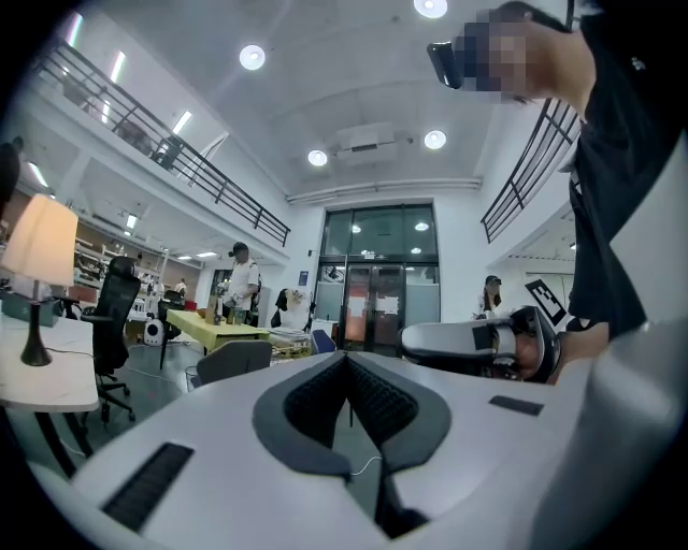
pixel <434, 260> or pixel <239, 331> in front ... Pixel <239, 331>
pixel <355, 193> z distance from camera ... 4.82 metres
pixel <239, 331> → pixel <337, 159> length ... 5.03 metres
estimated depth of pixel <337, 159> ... 4.29 metres
